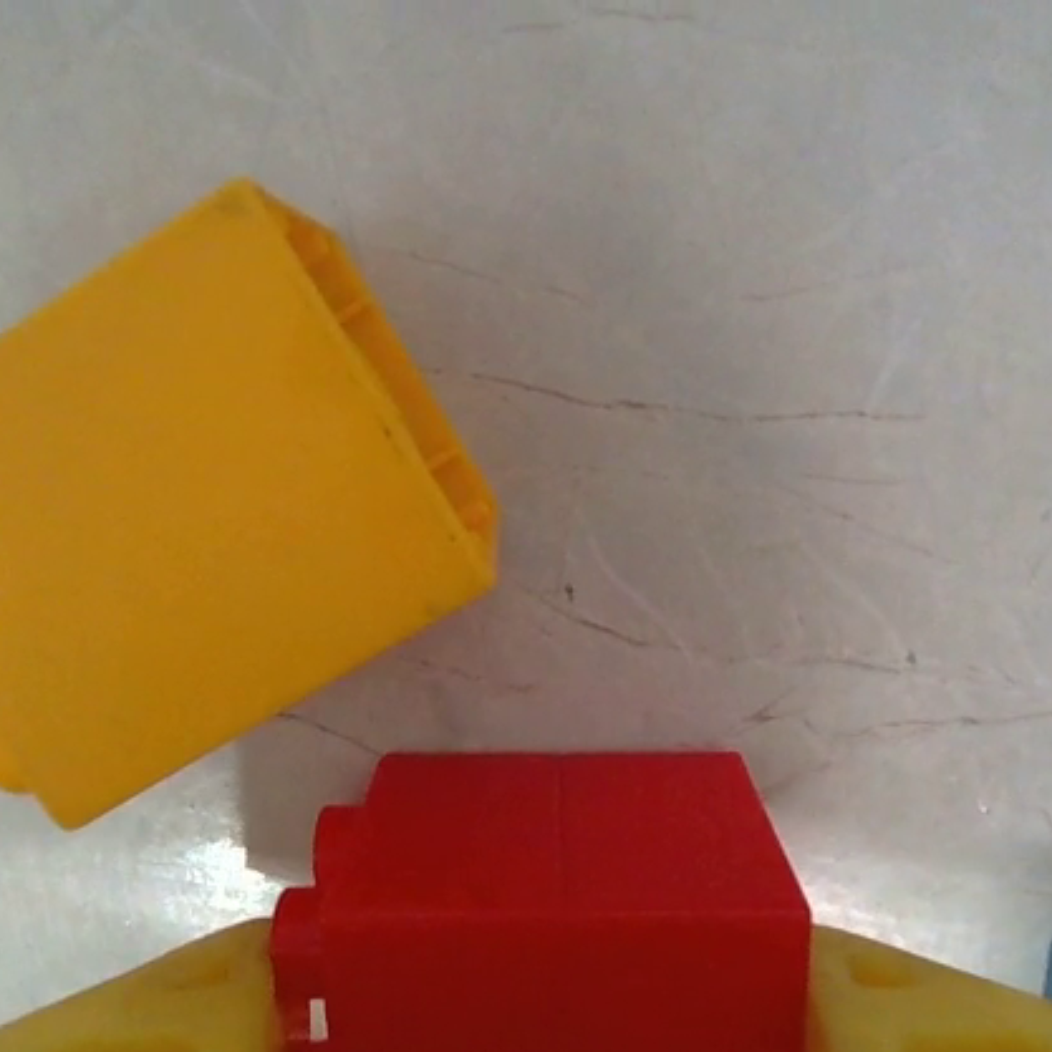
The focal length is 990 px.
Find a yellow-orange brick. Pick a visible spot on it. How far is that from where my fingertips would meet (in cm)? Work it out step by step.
Where the fingertips would meet: pixel (541, 983), depth ≈ 9.3 cm
Yellow-orange brick: pixel (145, 531), depth ≈ 6.8 cm
Ahead = object depth - fingertip depth = 6.8 - 9.3 = -2.5 cm
Right of the fingertips ≈ -2.7 cm
Down from the fingertips ≈ -4.0 cm
Distance = √(ahead² + right² + down²) = √((-2.5)² + (-2.7)² + (-4.0)²) = 5.4 cm
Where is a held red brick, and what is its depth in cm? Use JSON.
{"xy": [546, 987], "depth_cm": 7.7}
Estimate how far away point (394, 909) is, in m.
0.077
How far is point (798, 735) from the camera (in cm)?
10.7
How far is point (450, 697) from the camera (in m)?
0.105
